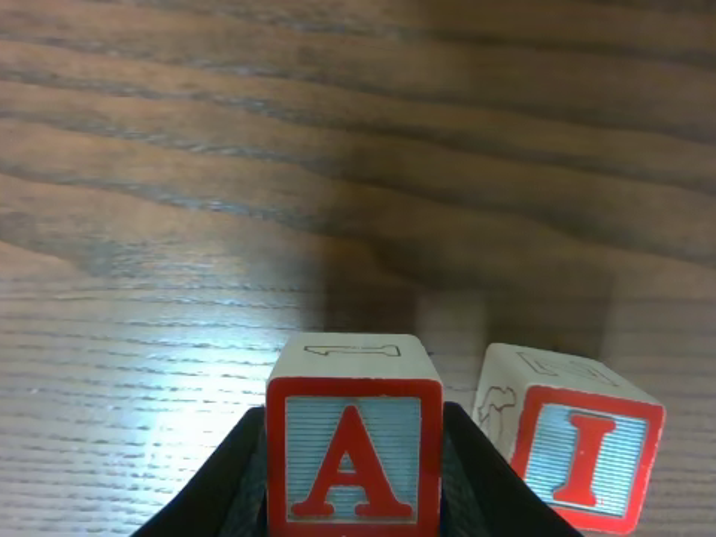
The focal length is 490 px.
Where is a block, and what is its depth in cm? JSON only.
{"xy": [355, 387], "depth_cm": 7.8}
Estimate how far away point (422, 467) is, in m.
0.078
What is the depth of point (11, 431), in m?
0.136
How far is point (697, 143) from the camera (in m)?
0.121
